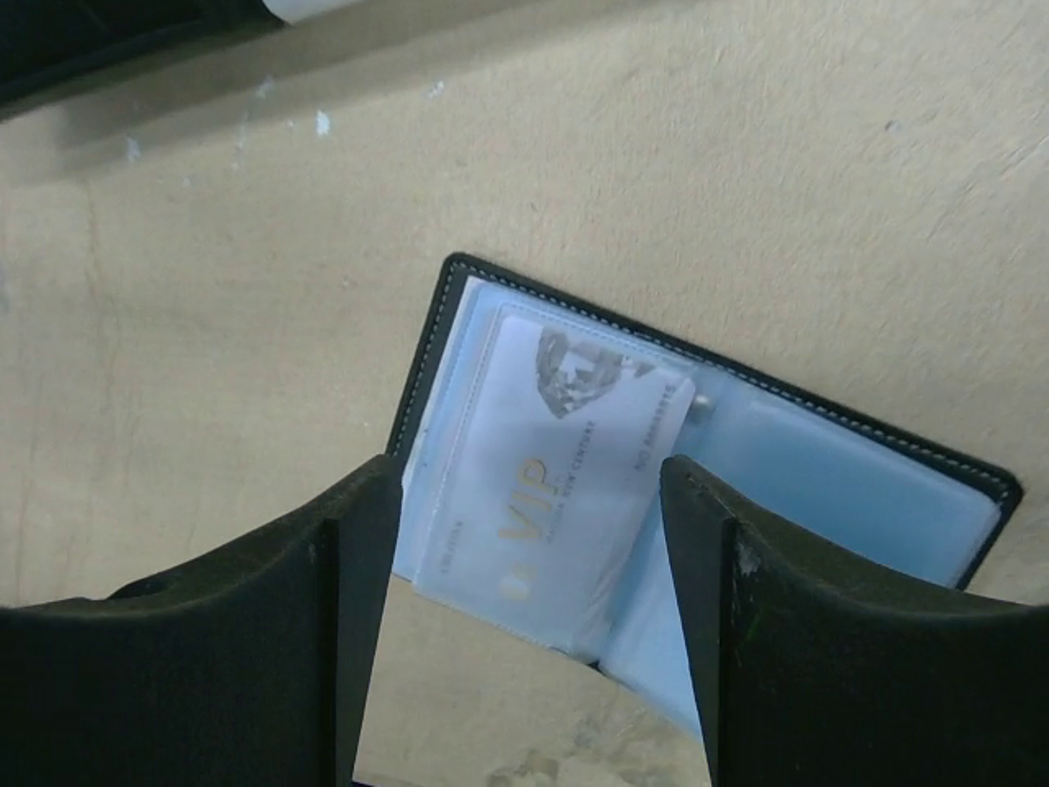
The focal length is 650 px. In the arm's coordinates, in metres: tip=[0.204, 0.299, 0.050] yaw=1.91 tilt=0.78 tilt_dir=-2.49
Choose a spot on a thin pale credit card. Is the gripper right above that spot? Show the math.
Thin pale credit card: pixel (549, 492)
Spot straight below the gripper: (567, 439)
Error right in the picture ≈ -0.005 m
Error up in the picture ≈ -0.016 m
Picture right, in the arm's axes = (cos(yaw), sin(yaw)) = (cos(1.91), sin(1.91)) = (-0.333, 0.943)
Picture up, in the arm's axes = (-sin(yaw), cos(yaw)) = (-0.943, -0.333)
Move = error right × picture right + error up × picture up = -0.005 × (-0.333, 0.943) + (-0.016) × (-0.943, -0.333) = (0.017, 0.001) m
Goal = tip + move = (0.204, 0.299) + (0.017, 0.001) = (0.221, 0.300) m
Length of the move = √(0.017² + 0.001²) = 0.017 m
Lined up (within 0.02 m)? 0.017 < 0.02, so yes
